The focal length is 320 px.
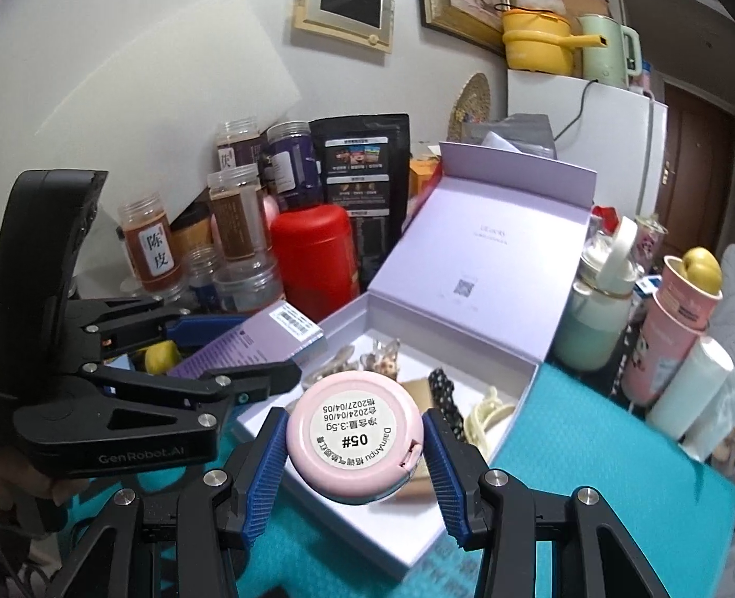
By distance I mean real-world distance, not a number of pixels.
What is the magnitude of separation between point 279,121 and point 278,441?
1.746 ft

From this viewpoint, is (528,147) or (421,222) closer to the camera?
(421,222)

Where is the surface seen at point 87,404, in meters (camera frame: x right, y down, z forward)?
(-0.099, 0.034, 0.077)

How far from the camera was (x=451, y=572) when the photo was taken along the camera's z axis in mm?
171

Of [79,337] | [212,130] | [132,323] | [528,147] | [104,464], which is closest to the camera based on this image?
[104,464]

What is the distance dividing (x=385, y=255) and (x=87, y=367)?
1.344ft

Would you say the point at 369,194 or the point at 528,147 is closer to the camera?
the point at 369,194

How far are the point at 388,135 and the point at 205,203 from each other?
0.268 metres

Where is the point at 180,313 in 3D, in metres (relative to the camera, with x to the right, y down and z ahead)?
(-0.112, 0.006, 0.170)

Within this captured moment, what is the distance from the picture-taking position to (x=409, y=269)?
15.24 inches

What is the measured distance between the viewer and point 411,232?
0.415 m

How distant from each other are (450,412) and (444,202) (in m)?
0.280

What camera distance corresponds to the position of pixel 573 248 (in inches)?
12.37

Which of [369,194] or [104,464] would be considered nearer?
[104,464]

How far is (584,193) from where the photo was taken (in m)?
0.322

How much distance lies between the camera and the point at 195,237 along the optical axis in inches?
15.42

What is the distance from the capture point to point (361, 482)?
0.288 feet

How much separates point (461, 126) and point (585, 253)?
415 millimetres

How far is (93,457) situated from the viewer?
66mm

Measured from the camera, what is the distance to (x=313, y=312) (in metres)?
0.401

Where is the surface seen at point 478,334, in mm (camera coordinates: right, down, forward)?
(113, 34, 315)

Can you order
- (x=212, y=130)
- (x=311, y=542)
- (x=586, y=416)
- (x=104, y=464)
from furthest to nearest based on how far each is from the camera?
1. (x=212, y=130)
2. (x=586, y=416)
3. (x=311, y=542)
4. (x=104, y=464)

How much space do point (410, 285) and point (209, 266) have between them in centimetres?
24.8
